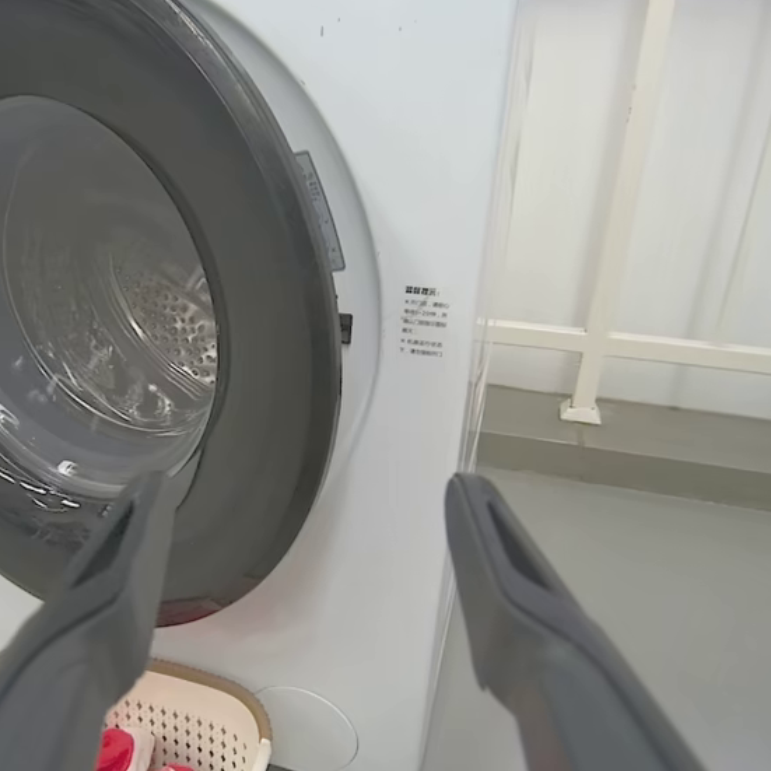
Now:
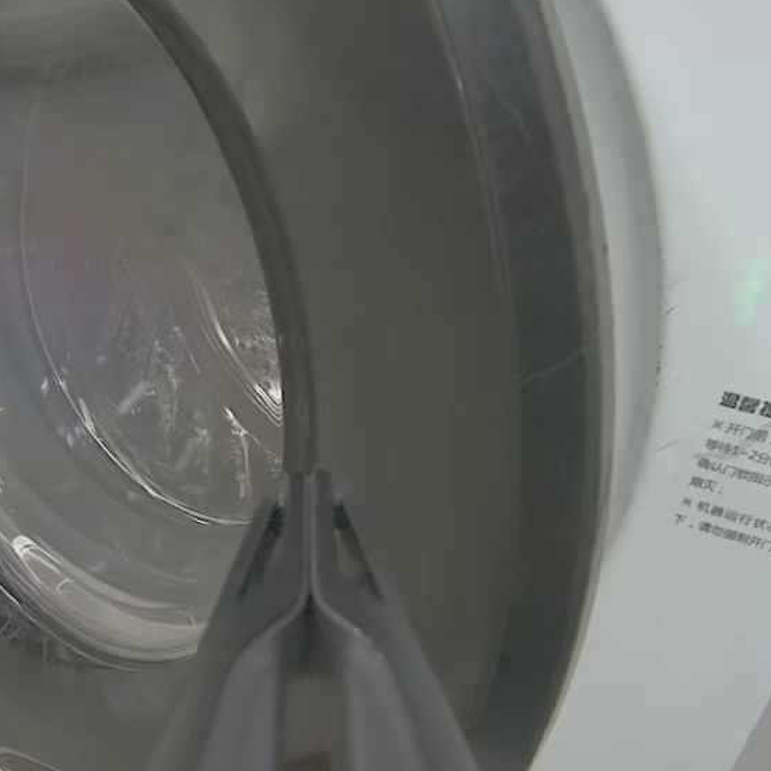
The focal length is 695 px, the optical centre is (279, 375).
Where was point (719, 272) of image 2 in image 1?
[394, 234]
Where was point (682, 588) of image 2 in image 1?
[409, 382]
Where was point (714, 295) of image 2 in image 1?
[394, 244]
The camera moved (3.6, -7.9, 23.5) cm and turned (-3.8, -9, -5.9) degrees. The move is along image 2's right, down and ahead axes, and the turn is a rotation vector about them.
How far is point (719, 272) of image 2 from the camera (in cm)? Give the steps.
Same point in image 1: (394, 234)
Lens distortion: small
Corrected for the turn = (394, 234) rotated by (3.8, 9, 5.9) degrees = (530, 198)
Disparity in x = 530 - 719 = -189 px
Pixels from centre = 530 - 279 = 251 px
Depth = (focal length · move right - pixels from centre · move ahead) / disparity = (695 · 3.6 - 251 · 23.5) / (-189) = (2502 - 5898.5) / (-189) = -3396.5 / (-189) = 18.0 cm
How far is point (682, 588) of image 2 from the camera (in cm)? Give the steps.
Same point in image 1: (409, 382)
Lens distortion: small
Corrected for the turn = (409, 382) rotated by (3.8, 9, 5.9) degrees = (527, 355)
Disparity in y = 355 - 588 = -233 px
Pixels from centre = 355 - 375 = -20 px
Depth = (focal length · move down - pixels from centre · move ahead) / disparity = (695 · (-7.9) - (-20) · 23.5) / (-233) = (-5490.5 - (-470)) / (-233) = -5020.5 / (-233) = 21.5 cm
